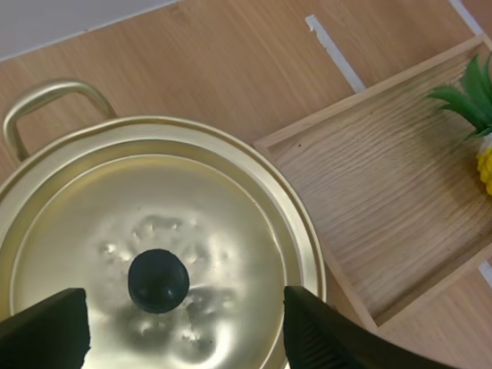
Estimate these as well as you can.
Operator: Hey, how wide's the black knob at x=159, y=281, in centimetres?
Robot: A grasp on the black knob at x=159, y=281 requires a jaw opening of about 2.5 cm.
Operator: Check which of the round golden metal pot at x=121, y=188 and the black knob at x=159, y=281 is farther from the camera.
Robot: From the camera's viewpoint, the farther of the round golden metal pot at x=121, y=188 and the black knob at x=159, y=281 is the round golden metal pot.
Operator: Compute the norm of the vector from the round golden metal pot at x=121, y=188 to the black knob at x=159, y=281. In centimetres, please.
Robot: Measured in 3D, the distance from the round golden metal pot at x=121, y=188 to the black knob at x=159, y=281 is 5.9 cm.
